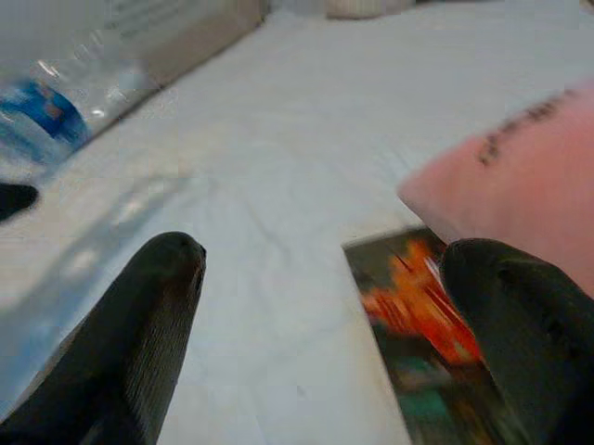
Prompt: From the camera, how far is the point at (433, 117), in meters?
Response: approx. 0.471 m

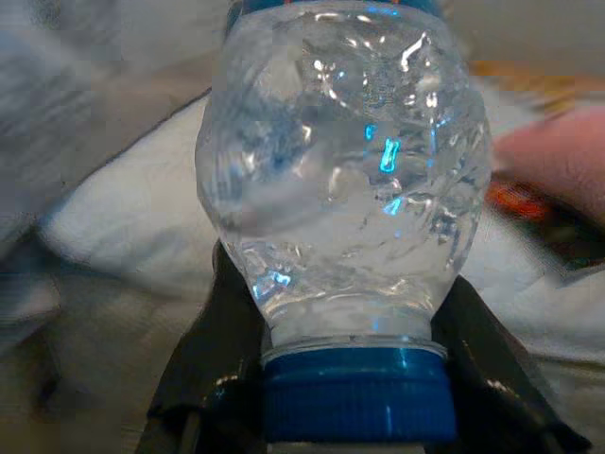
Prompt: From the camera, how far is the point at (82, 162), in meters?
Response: approx. 0.438 m

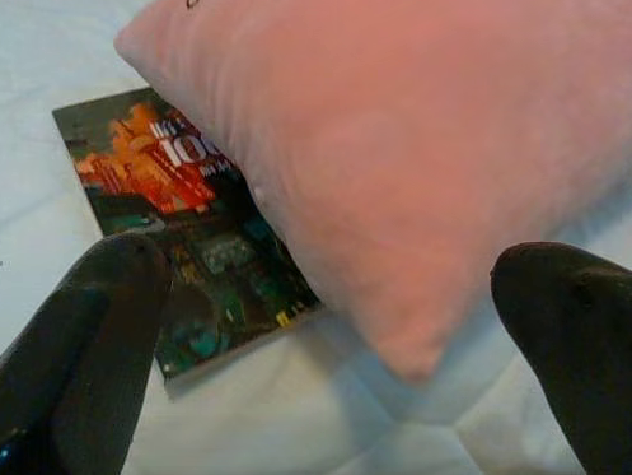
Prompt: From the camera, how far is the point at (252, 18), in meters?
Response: approx. 0.242 m

